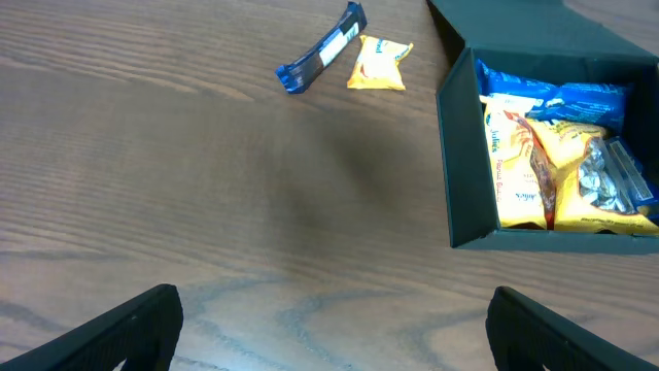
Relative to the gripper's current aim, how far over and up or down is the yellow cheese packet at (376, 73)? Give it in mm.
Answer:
48 millimeters right and 22 millimeters up
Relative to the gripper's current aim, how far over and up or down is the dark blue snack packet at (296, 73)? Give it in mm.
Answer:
38 millimeters left and 23 millimeters up
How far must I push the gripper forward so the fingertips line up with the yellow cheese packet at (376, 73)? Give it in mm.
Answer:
Approximately 311 millimeters
